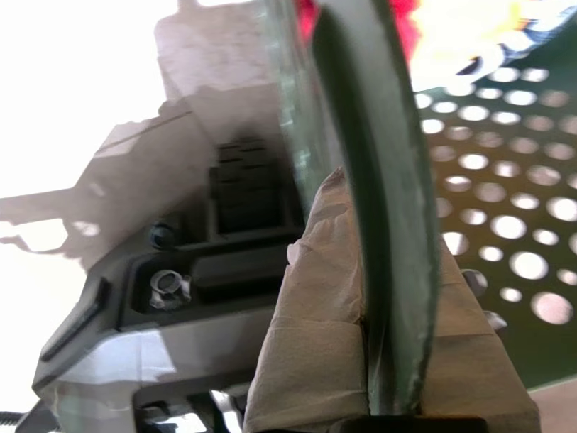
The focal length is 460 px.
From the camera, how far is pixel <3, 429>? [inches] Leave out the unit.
36.0
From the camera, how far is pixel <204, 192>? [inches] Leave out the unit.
23.7
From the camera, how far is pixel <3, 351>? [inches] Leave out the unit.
30.0
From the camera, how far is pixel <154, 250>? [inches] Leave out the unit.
16.4
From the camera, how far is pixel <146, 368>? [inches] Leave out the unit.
16.0
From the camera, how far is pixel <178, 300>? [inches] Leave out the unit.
15.0
